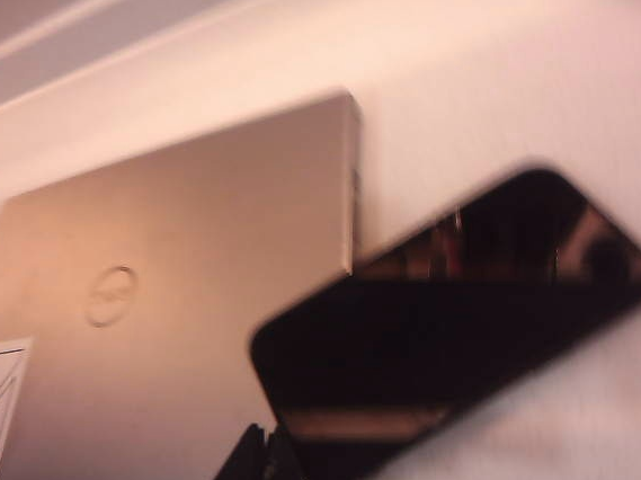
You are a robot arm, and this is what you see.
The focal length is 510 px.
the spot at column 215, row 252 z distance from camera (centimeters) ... 29.9
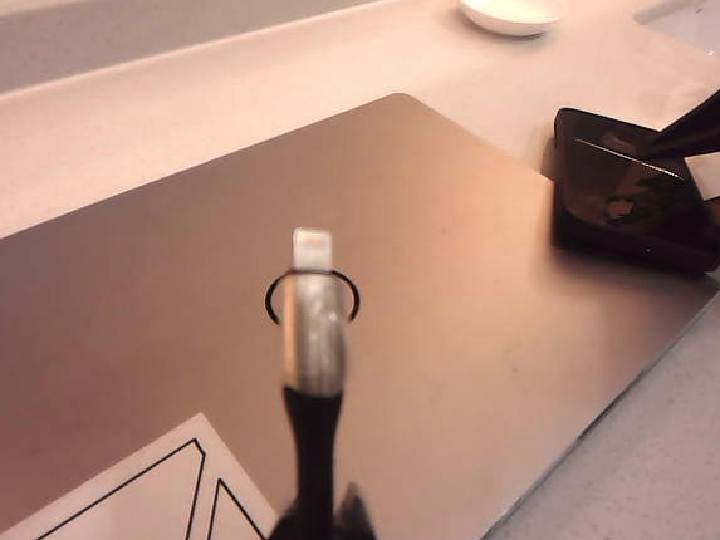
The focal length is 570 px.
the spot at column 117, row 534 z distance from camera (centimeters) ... 17.6
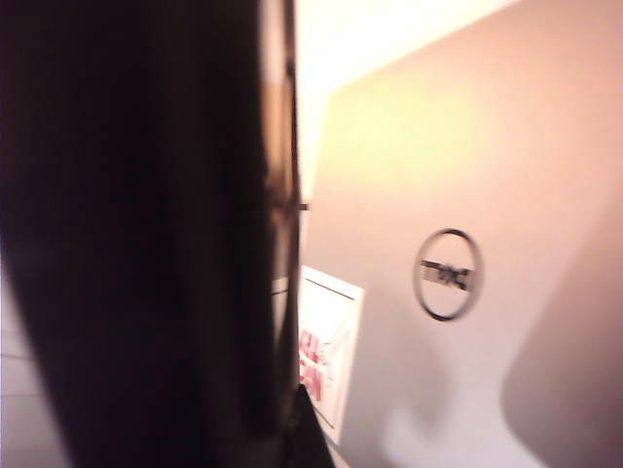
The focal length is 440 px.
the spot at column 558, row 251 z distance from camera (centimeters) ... 14.7
